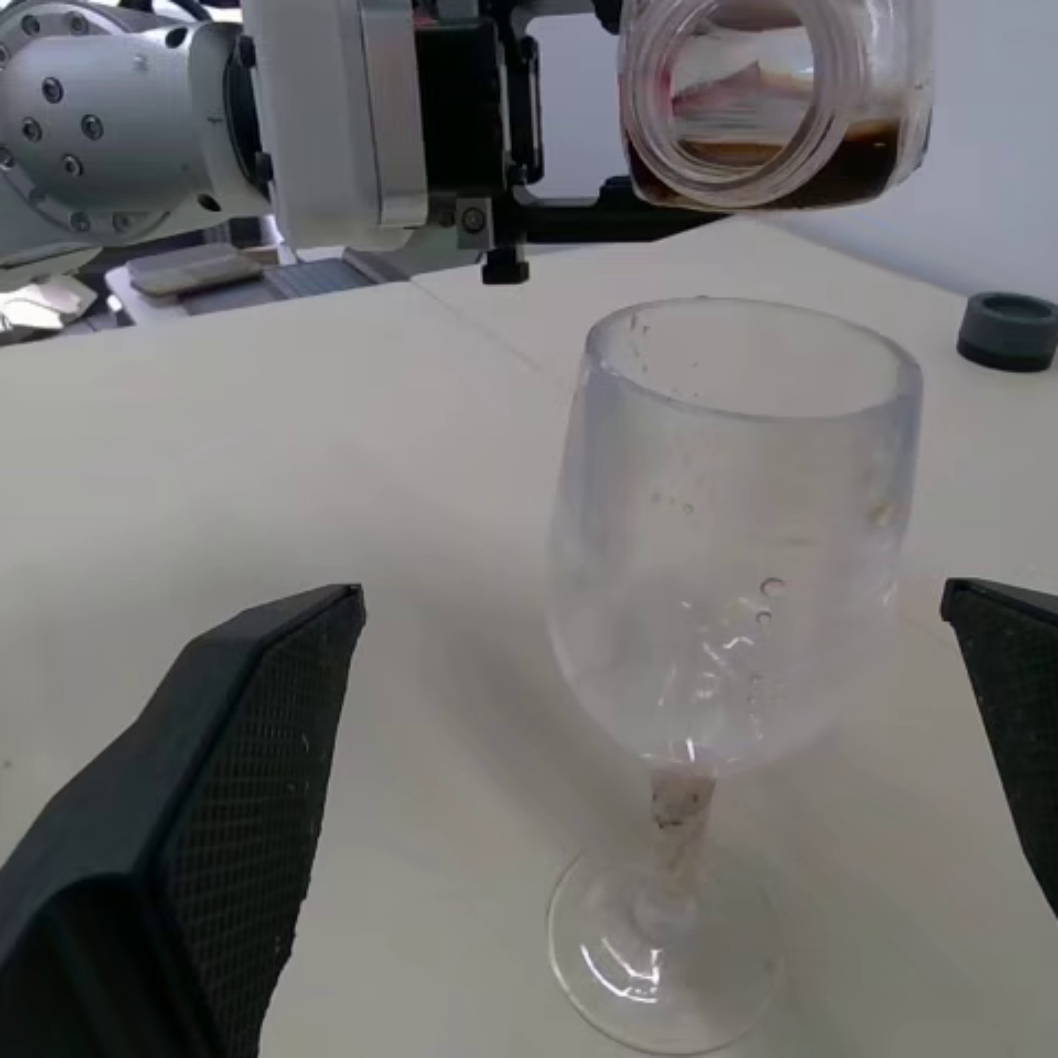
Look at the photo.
1. Teleop here, how wide is the cap so I can set the jaws? Reply in plain English.
A grasp on the cap requires a jaw opening of about 5.8 cm.
2. How far is the cap from where the picture was taken? Reply in plain English.
The z-distance from the camera to the cap is 55.3 cm.
